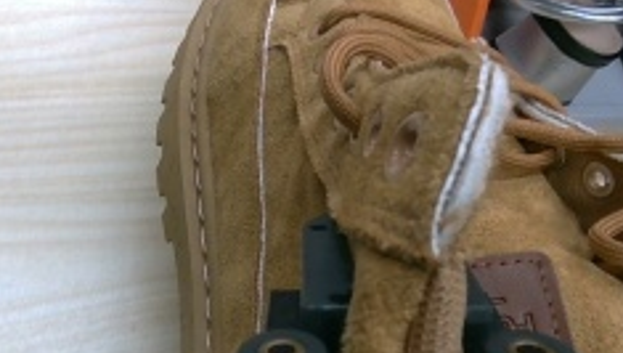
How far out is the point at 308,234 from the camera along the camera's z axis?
0.107 metres

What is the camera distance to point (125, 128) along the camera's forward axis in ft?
0.868

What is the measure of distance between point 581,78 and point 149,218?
26.2 centimetres

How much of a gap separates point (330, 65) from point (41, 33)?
18.4cm

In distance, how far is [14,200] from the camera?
23.0 cm

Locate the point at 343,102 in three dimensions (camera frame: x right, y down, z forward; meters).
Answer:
(0.008, -0.017, 0.137)

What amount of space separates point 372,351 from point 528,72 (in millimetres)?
310

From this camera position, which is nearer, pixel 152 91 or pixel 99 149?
pixel 99 149

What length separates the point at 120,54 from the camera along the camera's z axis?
28.4 centimetres

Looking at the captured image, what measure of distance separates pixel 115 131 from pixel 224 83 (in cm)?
11.5

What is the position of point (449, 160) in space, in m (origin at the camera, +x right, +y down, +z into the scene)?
(0.020, -0.002, 0.082)

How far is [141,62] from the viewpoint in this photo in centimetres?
28.7

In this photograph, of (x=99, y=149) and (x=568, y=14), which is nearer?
(x=99, y=149)

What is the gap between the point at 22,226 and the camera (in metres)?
0.226

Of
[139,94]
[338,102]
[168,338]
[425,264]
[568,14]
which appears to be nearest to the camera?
[425,264]

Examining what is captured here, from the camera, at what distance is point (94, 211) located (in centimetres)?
23.9

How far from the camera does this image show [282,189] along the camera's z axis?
0.141m

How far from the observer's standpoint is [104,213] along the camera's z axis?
0.791 feet

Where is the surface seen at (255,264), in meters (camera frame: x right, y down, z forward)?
(-0.013, 0.021, 0.138)

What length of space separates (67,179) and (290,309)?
182 mm

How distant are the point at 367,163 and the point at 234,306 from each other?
5.7 cm

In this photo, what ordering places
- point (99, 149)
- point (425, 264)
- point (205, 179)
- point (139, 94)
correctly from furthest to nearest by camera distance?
1. point (139, 94)
2. point (99, 149)
3. point (205, 179)
4. point (425, 264)
